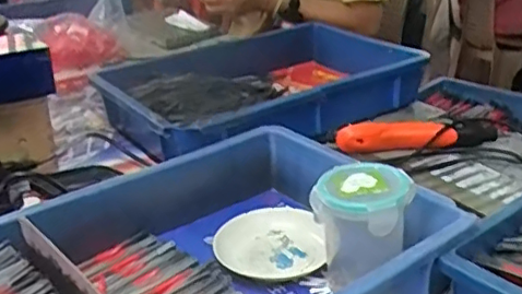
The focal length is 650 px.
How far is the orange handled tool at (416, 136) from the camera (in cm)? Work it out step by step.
Opposite edges: (335, 138), (497, 134)
Actual size parallel to the image plane ≈ 21.0 cm
Size in pixels = sqrt((497 - 335)^2 + (138 - 134)^2) = 162 px
Distance from the camera = focal length * actual size / size in pixels = 650 * 21.0 / 162 = 84.3 cm
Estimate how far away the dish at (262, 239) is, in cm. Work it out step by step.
Opposite edges: (212, 244), (325, 244)
Actual size parallel to the image plane ≈ 11.2 cm
Size in pixels = 325 - 212 = 113 px
Distance from the camera = focal length * actual size / size in pixels = 650 * 11.2 / 113 = 64.4 cm
